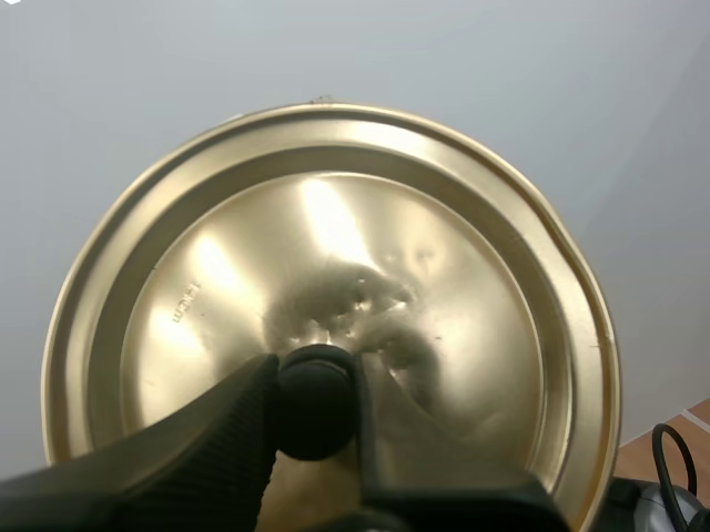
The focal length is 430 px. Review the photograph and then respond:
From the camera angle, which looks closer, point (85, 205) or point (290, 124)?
point (290, 124)

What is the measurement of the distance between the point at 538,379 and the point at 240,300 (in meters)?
0.099

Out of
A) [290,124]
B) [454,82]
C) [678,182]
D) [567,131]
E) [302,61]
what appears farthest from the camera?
[678,182]

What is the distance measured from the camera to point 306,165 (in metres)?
0.142

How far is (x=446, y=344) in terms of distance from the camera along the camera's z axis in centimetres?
13.8

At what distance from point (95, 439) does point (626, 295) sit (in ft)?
2.019

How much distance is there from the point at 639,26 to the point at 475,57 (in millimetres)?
194

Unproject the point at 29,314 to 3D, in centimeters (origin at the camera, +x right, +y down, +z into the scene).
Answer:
(-29.3, 4.3, 37.5)

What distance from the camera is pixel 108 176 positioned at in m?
0.354

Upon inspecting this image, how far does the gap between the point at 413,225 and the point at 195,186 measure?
71 mm

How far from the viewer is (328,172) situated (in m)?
0.143

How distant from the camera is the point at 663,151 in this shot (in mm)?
513

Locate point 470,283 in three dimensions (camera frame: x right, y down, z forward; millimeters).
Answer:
(35, 6, 140)

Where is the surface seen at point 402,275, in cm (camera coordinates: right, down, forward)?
(1.3, 0.3, 14.1)

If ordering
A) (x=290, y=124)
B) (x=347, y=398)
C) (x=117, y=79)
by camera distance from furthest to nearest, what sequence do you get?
(x=117, y=79) → (x=290, y=124) → (x=347, y=398)

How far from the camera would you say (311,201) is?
0.470 feet

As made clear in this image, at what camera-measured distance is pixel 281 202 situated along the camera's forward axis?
0.144 metres

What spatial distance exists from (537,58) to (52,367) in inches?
18.62

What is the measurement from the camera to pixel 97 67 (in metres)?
0.326

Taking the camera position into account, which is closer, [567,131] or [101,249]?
[101,249]

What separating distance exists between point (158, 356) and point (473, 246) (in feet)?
0.361

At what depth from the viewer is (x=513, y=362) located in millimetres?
137

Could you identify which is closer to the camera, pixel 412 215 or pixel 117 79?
pixel 412 215
